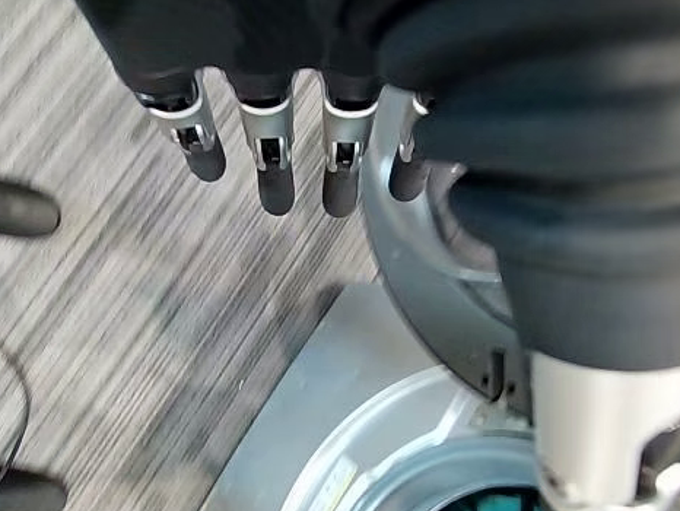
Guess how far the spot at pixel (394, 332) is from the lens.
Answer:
0.522 m.
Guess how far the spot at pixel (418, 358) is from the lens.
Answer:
0.466 m.
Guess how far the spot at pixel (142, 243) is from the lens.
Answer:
0.561 m.
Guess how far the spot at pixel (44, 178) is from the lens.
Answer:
0.521 m.
